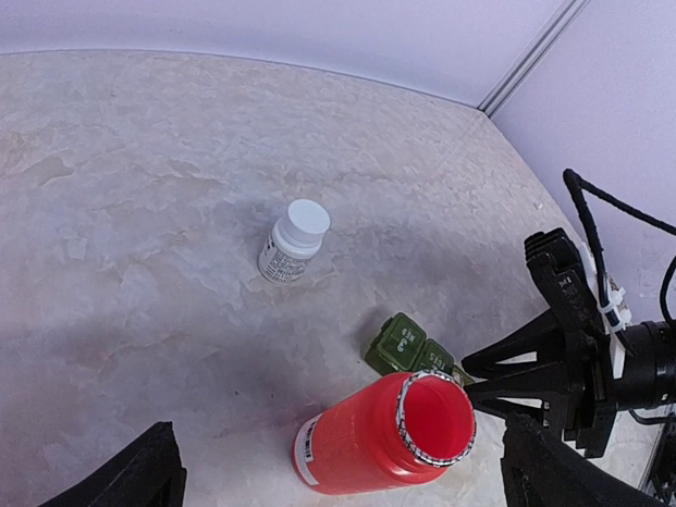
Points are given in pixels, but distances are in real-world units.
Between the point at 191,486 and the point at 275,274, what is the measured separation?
0.149 meters

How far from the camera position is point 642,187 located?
56.7 centimetres

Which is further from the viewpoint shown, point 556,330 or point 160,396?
point 556,330

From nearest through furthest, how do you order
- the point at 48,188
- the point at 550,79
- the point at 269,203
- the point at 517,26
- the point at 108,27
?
the point at 48,188 < the point at 269,203 < the point at 108,27 < the point at 517,26 < the point at 550,79

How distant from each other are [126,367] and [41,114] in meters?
0.240

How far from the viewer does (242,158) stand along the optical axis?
0.330 meters

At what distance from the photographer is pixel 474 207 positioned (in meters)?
0.474

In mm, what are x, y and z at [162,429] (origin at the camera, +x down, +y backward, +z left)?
(47, -88, 46)

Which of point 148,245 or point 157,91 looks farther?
point 157,91

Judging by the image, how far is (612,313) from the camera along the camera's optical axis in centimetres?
15.7

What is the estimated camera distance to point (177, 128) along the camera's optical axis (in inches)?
12.39

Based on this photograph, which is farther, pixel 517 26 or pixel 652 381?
pixel 517 26

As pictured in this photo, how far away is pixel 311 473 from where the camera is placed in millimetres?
181

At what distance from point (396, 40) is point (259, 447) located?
59.5 centimetres

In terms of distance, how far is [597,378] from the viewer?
0.179 meters

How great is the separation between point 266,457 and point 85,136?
0.280 m

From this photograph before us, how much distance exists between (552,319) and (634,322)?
0.604 meters

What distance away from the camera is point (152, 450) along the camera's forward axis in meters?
0.080

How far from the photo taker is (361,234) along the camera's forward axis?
342 mm

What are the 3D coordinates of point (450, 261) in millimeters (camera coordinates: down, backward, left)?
(8, -382, -114)

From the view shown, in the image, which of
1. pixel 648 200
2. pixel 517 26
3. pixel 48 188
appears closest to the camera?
pixel 48 188

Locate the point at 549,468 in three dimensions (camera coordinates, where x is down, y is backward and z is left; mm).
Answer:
(48, -68, -48)

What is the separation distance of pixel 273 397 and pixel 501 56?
771 millimetres
